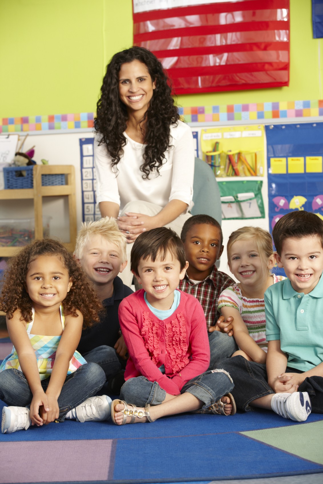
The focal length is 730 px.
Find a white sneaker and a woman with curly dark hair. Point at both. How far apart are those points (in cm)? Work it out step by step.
White sneaker: at (292, 405), depth ≈ 182.3 cm
Woman with curly dark hair: at (141, 147), depth ≈ 264.7 cm
Gap in the image plane ≈ 85.5 cm
Depth gap = 264.7 - 182.3 = 82.4 cm
Total distance = √(gap in the image plane² + depth gap²) = √(85.5² + 82.4²) = 118.7 cm
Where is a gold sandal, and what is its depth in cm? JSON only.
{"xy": [130, 412], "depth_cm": 185.3}
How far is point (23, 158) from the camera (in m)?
3.49
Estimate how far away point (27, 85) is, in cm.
369.9
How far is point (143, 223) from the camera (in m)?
2.44
